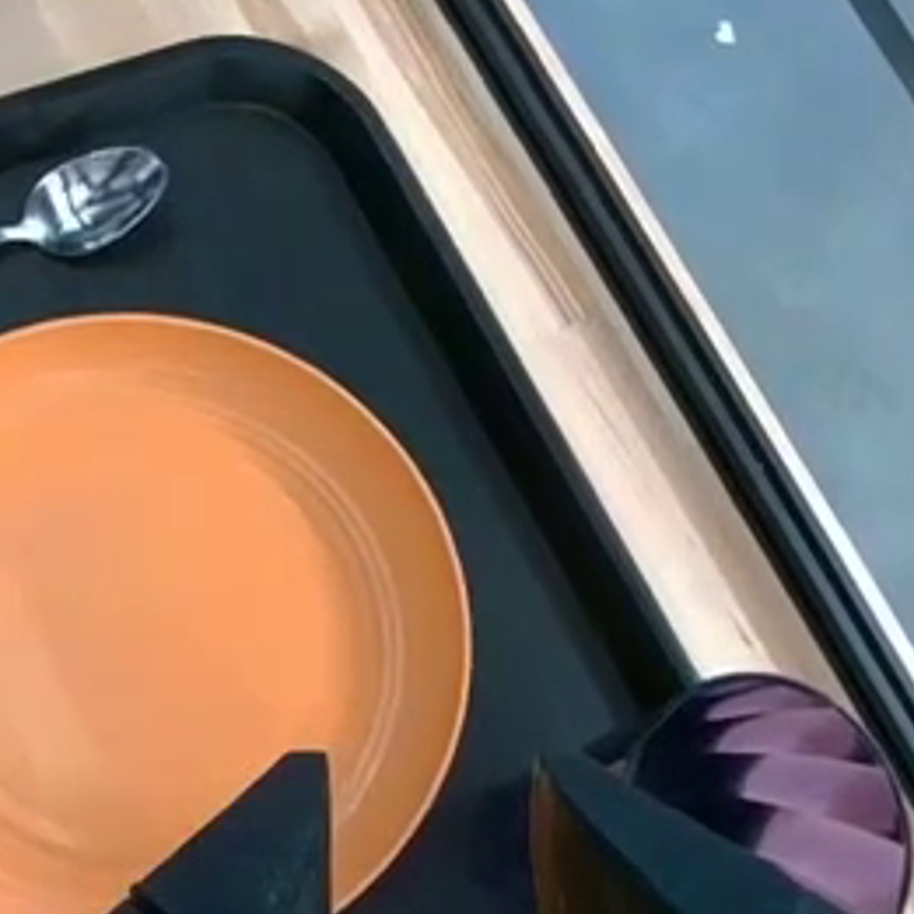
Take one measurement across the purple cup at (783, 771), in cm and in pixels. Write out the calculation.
True size ≈ 8.0 cm
Opposite edges: (674, 704), (912, 851)
Size in pixels = sqrt((912 - 674)^2 + (851 - 704)^2) = 280 px
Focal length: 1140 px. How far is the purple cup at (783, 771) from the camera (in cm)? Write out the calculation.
Distance = focal length * true size / size in pixels = 1140 * 8.0 / 280 = 32.6 cm
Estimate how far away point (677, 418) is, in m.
0.53
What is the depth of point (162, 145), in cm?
50.7
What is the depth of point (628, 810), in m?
0.09
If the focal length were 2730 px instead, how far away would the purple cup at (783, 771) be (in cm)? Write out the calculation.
Distance = focal length * true size / size in pixels = 2730 * 8.0 / 280 = 78.0 cm
